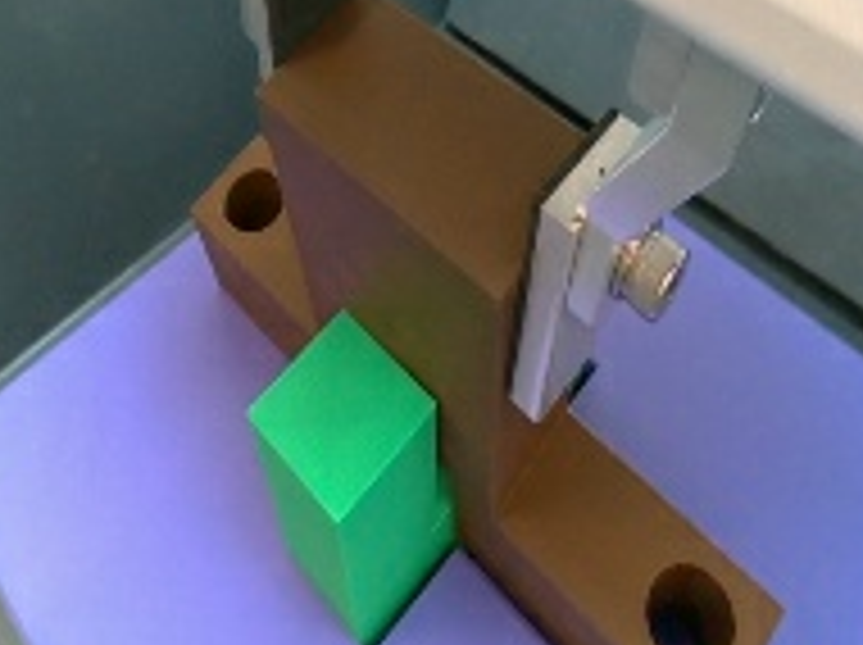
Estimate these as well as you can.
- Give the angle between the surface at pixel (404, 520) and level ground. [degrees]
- roughly 87°
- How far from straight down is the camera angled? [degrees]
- roughly 42°
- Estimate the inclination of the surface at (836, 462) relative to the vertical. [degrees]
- roughly 89°
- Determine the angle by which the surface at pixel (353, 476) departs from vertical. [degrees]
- roughly 88°
